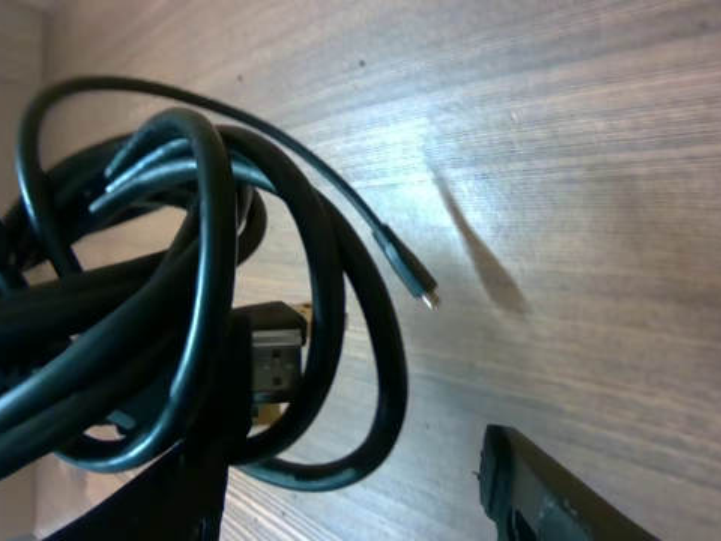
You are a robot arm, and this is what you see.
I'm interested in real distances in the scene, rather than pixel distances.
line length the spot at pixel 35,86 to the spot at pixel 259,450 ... 810 mm
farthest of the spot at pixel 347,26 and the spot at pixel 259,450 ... the spot at pixel 347,26
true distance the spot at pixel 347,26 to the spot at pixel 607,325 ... 230 mm
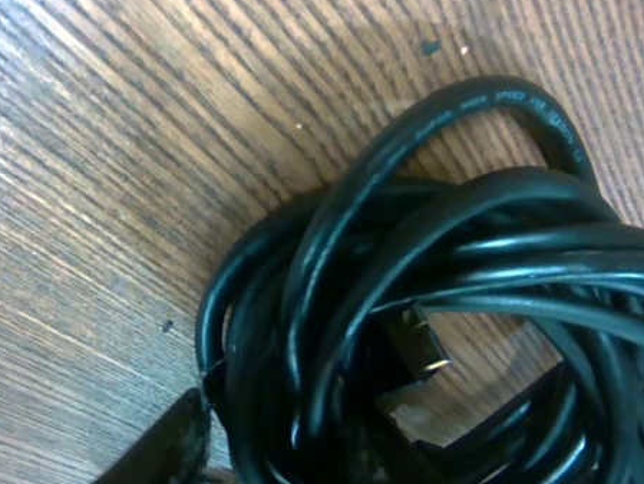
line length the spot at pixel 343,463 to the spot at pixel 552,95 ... 84 mm
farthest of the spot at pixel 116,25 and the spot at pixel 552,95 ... the spot at pixel 552,95
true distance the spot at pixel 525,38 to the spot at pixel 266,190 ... 56 mm
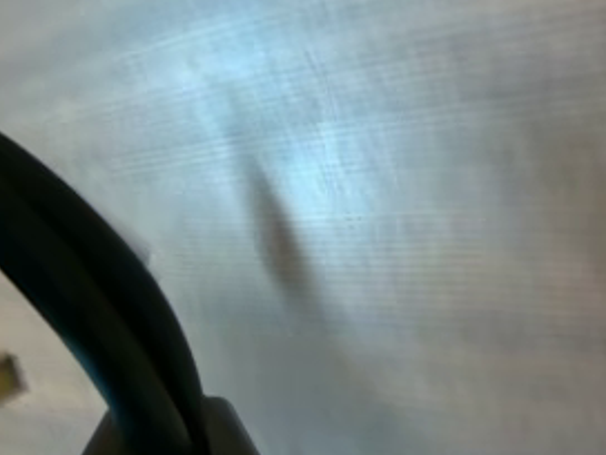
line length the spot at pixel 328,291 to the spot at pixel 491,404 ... 52 mm
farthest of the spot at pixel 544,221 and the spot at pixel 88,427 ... the spot at pixel 88,427
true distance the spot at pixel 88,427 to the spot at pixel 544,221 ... 192 mm
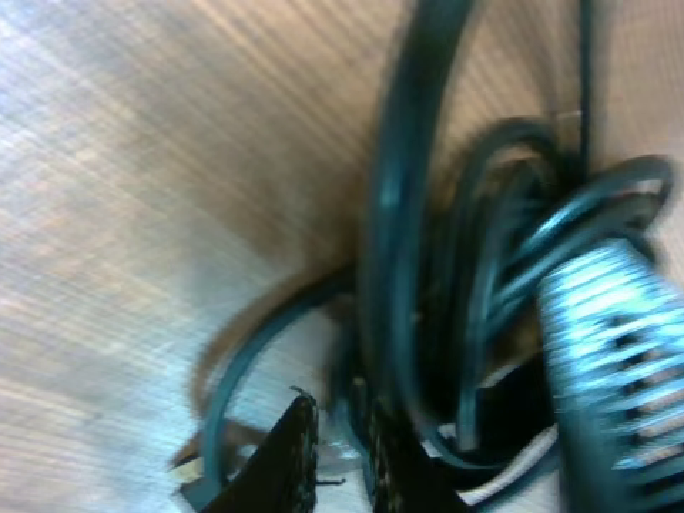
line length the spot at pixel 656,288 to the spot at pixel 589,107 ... 48 mm
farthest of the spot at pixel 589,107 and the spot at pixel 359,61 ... the spot at pixel 589,107
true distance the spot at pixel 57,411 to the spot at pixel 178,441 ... 31 mm
